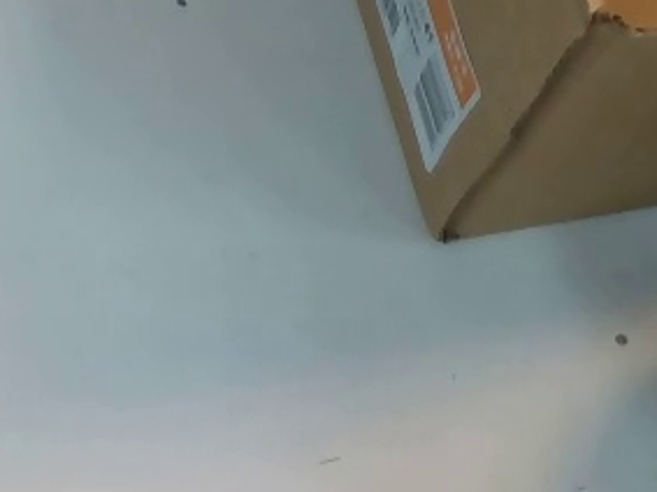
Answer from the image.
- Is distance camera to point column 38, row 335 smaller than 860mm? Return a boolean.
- True
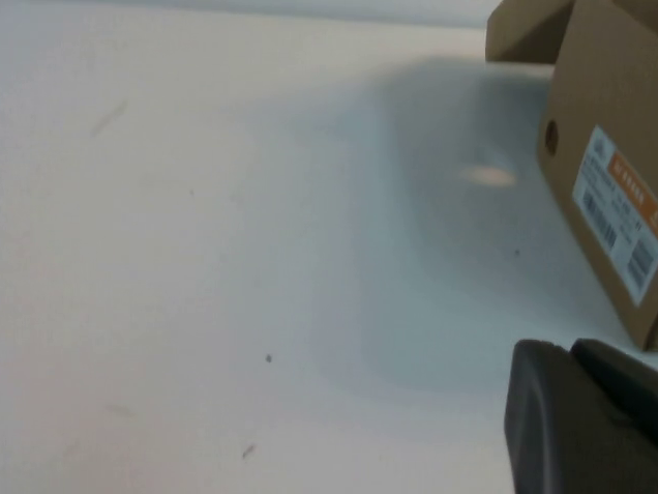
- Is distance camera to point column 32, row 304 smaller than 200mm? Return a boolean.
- False
